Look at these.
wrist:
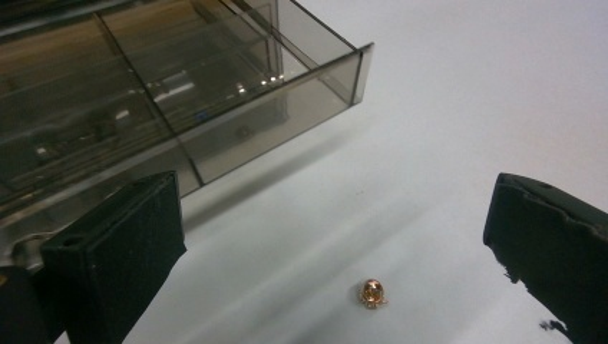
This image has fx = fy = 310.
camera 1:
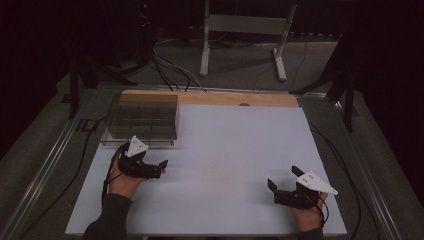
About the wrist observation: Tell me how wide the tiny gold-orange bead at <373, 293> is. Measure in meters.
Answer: 0.012 m
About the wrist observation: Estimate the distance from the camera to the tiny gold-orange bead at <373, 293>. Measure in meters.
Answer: 0.157 m
